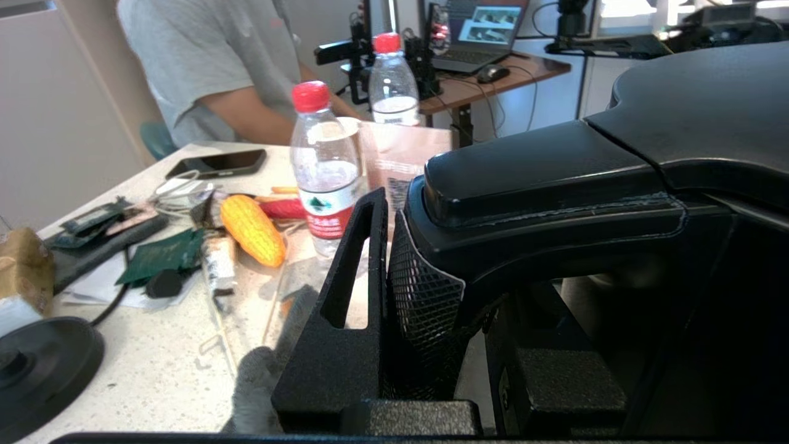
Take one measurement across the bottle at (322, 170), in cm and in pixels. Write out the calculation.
Real span ≈ 6.4 cm
Opposite edges: (296, 177), (360, 161)
Span in pixels = √((360 − 296)² + (177 − 161)²) = 66 px
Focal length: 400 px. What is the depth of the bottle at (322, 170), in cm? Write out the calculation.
Depth = focal length × real span ÷ span in pixels = 400 × 6.4 ÷ 66 = 38.8 cm
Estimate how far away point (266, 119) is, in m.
0.833
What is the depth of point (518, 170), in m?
0.077
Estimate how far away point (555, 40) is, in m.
1.264
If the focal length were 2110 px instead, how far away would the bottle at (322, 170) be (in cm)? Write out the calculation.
Depth = focal length × real span ÷ span in pixels = 2110 × 6.4 ÷ 66 = 204.6 cm
